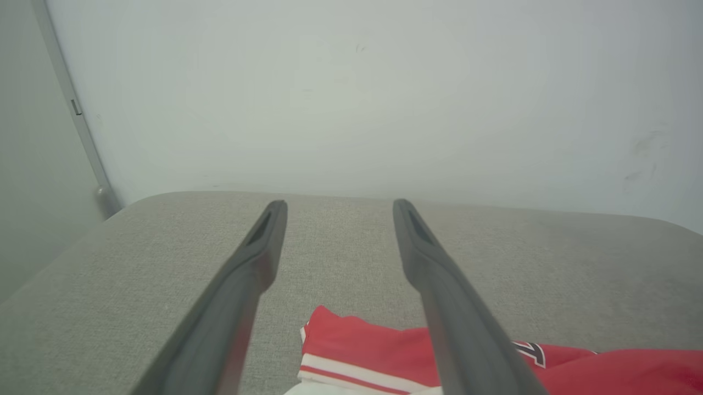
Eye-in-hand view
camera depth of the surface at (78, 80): 599 millimeters
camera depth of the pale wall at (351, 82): 590 millimeters
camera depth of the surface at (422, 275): 77 millimeters
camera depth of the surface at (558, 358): 234 millimeters
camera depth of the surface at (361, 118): 625 millimeters
